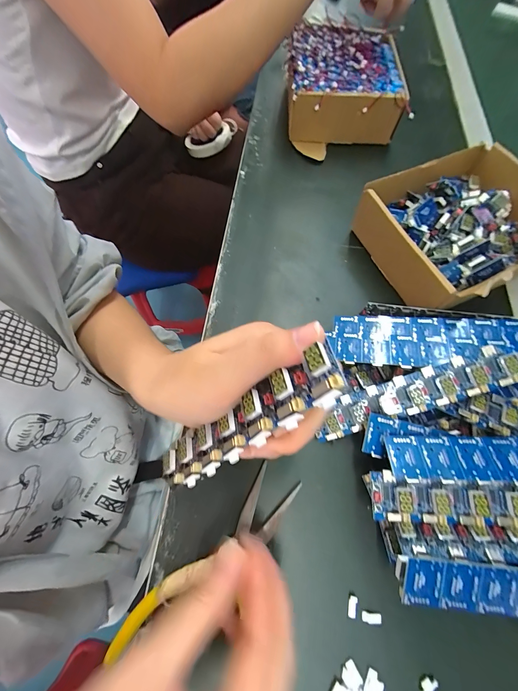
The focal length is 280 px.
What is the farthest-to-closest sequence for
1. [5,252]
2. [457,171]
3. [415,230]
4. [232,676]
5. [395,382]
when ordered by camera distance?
[457,171]
[415,230]
[395,382]
[5,252]
[232,676]

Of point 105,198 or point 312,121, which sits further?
point 105,198

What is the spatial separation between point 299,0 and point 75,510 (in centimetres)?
61.3

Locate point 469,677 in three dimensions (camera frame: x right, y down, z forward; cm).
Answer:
(13.2, 20.9, 17.6)

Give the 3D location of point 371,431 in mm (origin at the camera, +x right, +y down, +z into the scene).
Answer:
(81, 62, 201)

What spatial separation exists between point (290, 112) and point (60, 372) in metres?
0.393

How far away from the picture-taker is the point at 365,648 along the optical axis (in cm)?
18.1

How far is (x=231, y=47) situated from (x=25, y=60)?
357mm

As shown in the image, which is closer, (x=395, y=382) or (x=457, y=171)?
(x=395, y=382)

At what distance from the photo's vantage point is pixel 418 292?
26.2 cm

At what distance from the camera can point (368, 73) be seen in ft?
1.066

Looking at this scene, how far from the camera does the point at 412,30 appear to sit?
35.6cm

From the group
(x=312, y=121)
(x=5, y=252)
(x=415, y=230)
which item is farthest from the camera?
(x=312, y=121)

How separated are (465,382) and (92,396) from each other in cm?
30.1

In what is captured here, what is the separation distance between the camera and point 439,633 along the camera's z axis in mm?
184

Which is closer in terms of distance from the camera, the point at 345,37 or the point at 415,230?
the point at 415,230

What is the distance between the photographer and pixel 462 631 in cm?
18.4

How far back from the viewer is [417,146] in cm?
38.1

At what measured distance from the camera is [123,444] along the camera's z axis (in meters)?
0.300

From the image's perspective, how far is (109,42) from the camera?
12.43 inches

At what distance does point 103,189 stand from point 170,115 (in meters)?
0.274

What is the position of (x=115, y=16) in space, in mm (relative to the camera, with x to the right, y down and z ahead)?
(-157, -360, 306)

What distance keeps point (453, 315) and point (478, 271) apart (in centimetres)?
4.2
